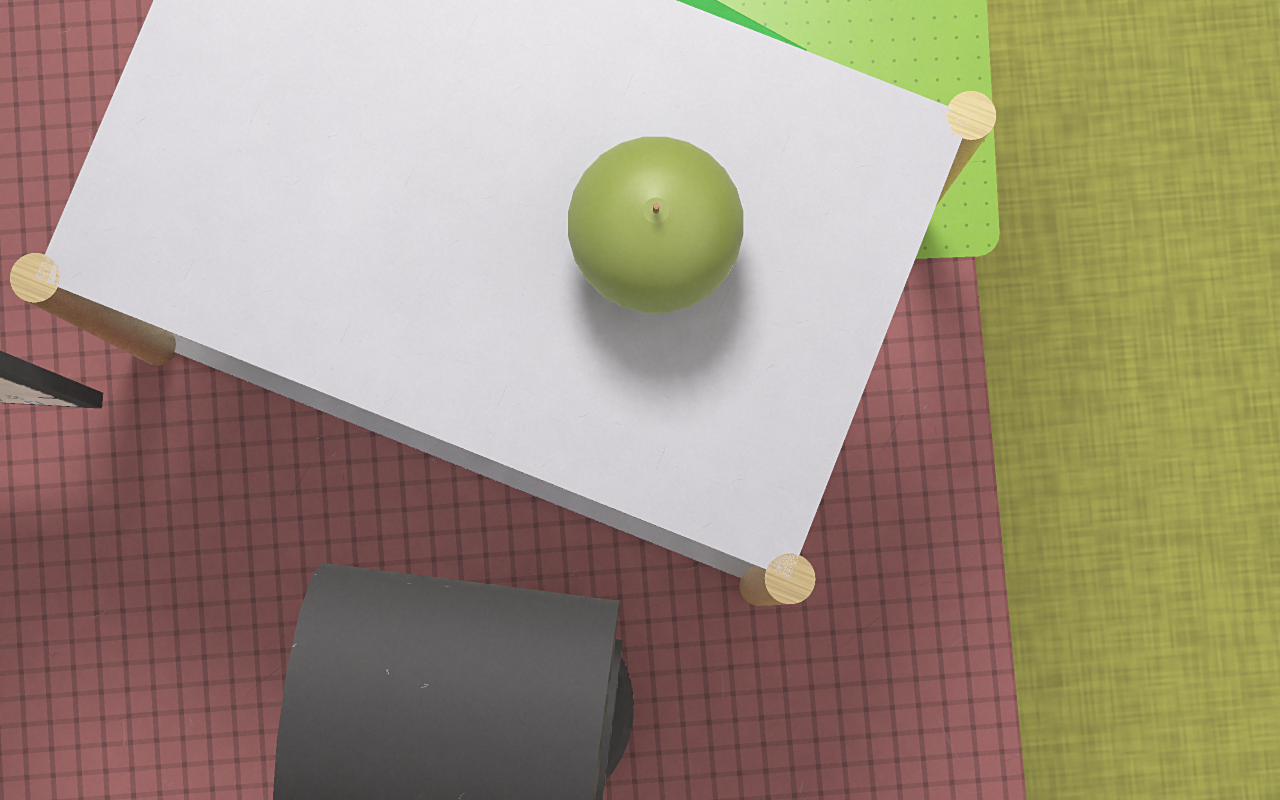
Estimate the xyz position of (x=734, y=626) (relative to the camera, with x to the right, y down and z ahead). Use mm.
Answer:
(50, 121, 1199)

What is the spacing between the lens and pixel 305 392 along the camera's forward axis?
1.205 m

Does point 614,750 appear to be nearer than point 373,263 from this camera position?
No

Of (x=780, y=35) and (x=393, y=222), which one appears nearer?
(x=393, y=222)

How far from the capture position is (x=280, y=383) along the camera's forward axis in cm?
120.6

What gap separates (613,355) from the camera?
3.163 ft

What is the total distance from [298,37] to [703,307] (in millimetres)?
211

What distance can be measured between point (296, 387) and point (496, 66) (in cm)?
29.4

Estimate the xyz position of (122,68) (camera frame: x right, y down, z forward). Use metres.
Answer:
(-0.282, -0.181, 1.228)

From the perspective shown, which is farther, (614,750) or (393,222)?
(614,750)

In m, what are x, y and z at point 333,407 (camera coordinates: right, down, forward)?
(-0.164, 0.004, 1.205)

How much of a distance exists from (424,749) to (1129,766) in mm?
1277

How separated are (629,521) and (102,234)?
350 mm

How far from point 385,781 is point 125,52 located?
689 mm

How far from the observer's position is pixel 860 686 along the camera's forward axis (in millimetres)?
1196

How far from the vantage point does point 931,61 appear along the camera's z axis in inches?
48.33

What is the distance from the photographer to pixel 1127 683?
182.4cm

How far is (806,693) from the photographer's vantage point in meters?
1.196

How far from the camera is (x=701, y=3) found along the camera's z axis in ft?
3.853

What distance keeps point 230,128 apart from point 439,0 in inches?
4.18

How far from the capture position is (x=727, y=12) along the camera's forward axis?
1.174 metres
